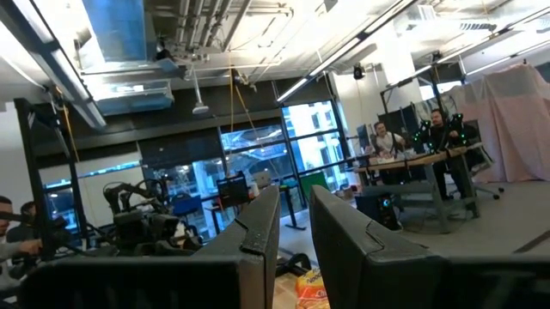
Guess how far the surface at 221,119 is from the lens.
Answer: 457.9 cm
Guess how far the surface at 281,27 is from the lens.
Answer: 354.0 cm
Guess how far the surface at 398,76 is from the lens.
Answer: 461.4 cm
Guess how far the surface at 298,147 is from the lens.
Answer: 476.1 cm
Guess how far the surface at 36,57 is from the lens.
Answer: 252.4 cm
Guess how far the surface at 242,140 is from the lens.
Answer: 459.8 cm
